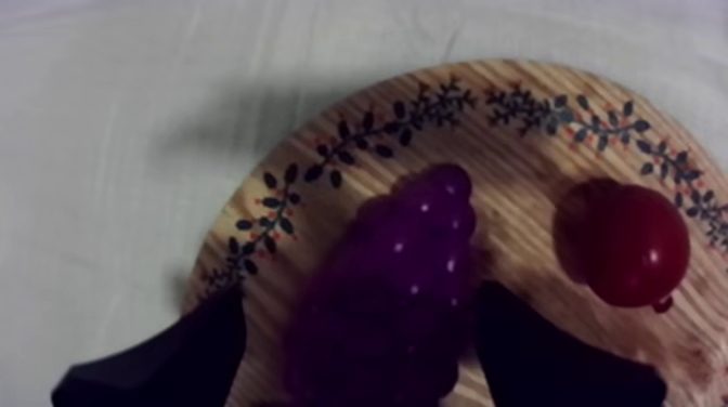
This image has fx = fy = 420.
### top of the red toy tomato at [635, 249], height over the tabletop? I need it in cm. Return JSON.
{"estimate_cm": 4.7}

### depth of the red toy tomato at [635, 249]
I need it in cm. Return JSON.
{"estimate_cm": 12.5}

